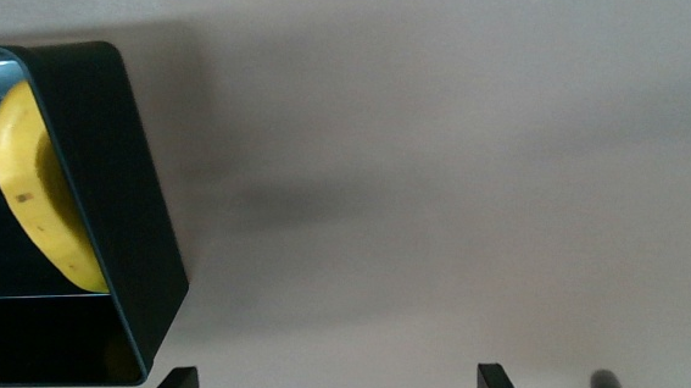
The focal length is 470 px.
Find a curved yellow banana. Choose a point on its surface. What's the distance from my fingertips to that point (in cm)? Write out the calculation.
Where the fingertips would meet: at (338, 372), depth ≈ 16.4 cm
Curved yellow banana: at (29, 175), depth ≈ 28.8 cm
Ahead = object depth - fingertip depth = 28.8 - 16.4 = 12.4 cm
Right of the fingertips ≈ -19.9 cm
Down from the fingertips ≈ -7.6 cm
Straight-line distance = sqrt(ahead^2 + right^2 + down^2) = sqrt(12.4^2 + (-19.9)^2 + (-7.6)^2) = 24.6 cm
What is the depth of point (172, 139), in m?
0.359
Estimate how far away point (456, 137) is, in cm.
34.3
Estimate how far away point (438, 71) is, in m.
0.324
